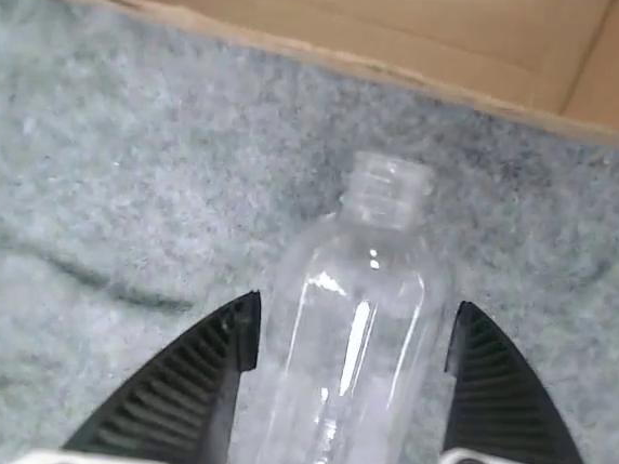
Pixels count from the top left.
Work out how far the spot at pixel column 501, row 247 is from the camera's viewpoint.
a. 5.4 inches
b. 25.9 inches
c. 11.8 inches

a

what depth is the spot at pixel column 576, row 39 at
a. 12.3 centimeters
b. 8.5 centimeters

a

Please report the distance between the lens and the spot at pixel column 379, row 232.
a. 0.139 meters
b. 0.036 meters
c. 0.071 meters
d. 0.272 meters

a

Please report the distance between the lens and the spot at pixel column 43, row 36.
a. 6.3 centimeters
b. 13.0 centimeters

b

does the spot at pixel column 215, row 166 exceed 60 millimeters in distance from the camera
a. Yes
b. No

a

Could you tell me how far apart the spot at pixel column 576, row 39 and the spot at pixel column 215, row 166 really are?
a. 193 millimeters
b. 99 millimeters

b

